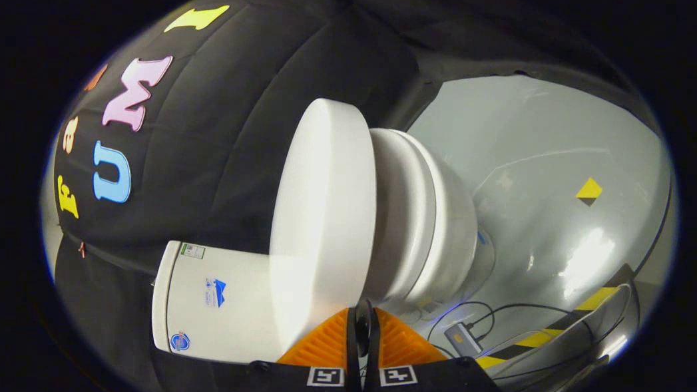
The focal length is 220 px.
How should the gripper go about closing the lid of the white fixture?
Guide it down slowly and let go only once it rests gently, so it doesn't slam.

How far would I have to move to get from the point at x=212, y=345 to the tank at x=217, y=301 in a straight line?
11.4 centimeters

Would you say the tank at x=217, y=301 lies more than 60 centimeters from where the camera is? (yes/no)
no

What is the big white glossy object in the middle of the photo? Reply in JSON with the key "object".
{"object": "toilet"}

Find the distance between the point at x=212, y=345 and the camera.
24.8 centimeters

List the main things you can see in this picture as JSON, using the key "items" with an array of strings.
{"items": ["toilet", "black fabric backdrop", "colourful letters", "grey floor", "yellow and black striped tape", "cables", "orange gripper fingers"]}

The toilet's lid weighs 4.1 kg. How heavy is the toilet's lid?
4.1 kg

